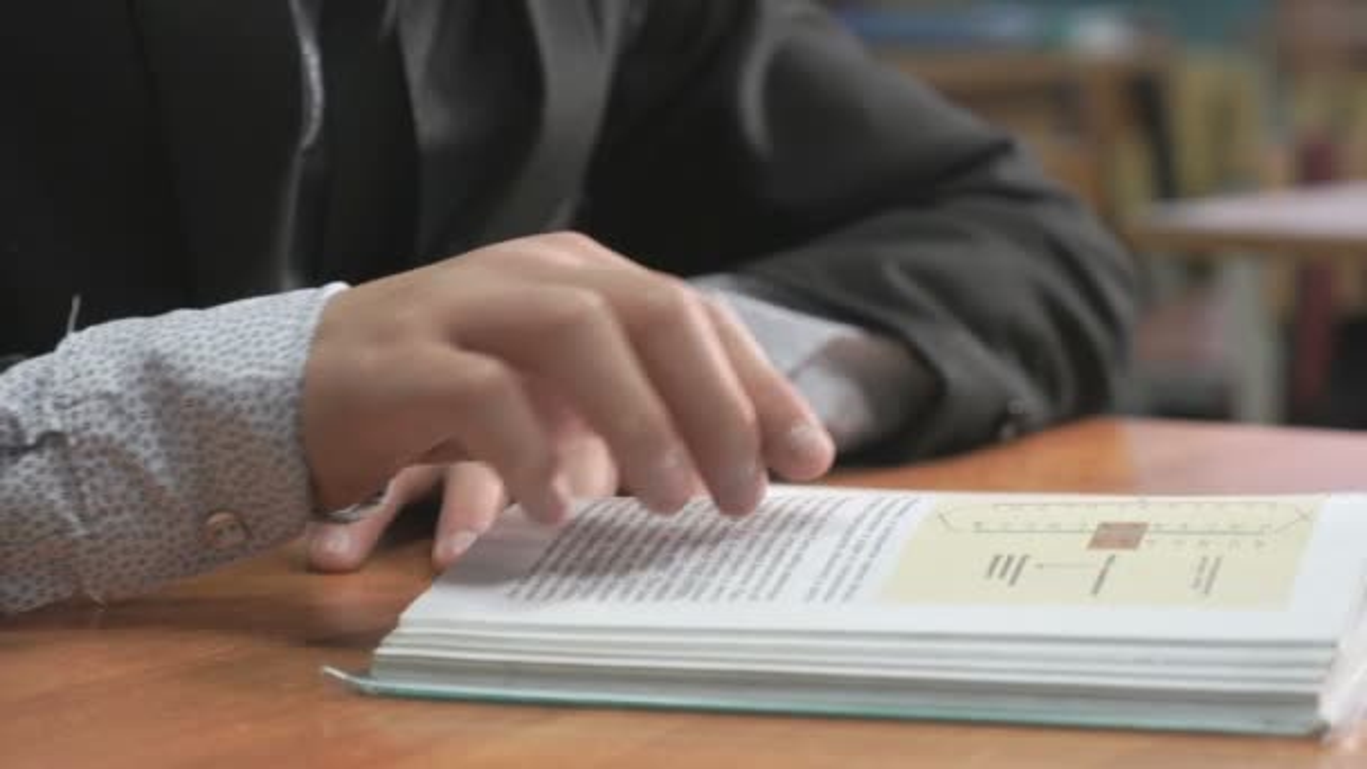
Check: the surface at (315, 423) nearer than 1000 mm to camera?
Yes.
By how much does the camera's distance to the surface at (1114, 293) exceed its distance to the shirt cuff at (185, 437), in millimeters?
314 mm.
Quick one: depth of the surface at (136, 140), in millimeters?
929 mm.
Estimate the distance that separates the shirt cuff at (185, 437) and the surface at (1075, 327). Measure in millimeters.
377 mm.
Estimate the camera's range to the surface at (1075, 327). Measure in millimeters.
1051 mm.
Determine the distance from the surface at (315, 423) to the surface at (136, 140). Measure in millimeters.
208 mm.
